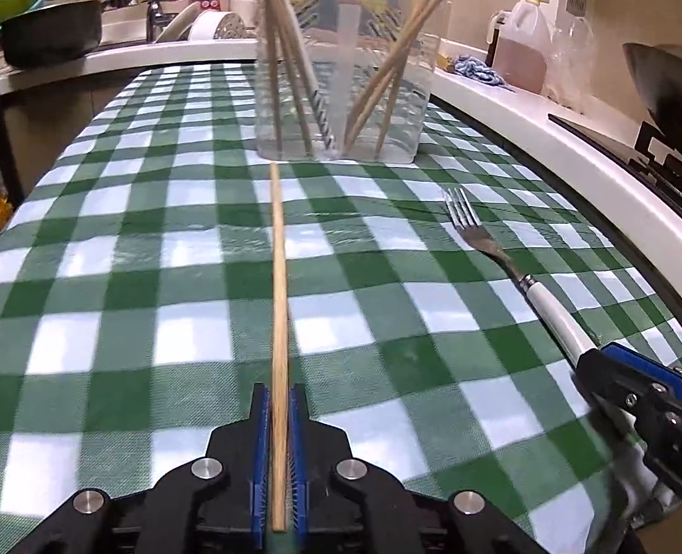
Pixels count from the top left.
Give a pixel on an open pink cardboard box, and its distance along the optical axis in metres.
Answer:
I can't tell, because I don't see any open pink cardboard box.
what is distance between the spot at (414, 510) and the spot at (488, 208)
Answer:
Close to 0.260 m.
Checking: how far is the spot at (368, 23) from the spot at (47, 334)?
Answer:
~0.286 m
Locate a green checked tablecloth and estimate the distance from the camera (metres).
Answer:
(132, 329), 0.139 m
